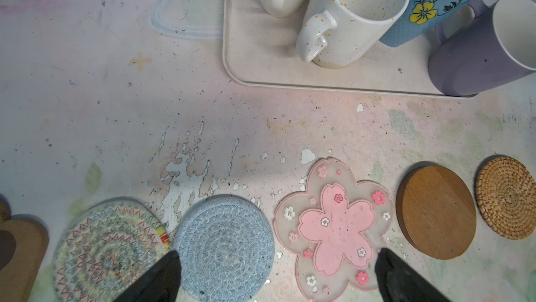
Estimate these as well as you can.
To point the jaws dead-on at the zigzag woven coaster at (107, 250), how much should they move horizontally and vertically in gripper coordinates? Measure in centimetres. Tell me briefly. It's 17.2 cm left and 9.7 cm down.
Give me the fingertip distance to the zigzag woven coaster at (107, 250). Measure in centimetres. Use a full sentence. Distance from the claw tips to the zigzag woven coaster at (107, 250) is estimated at 21.2 cm.
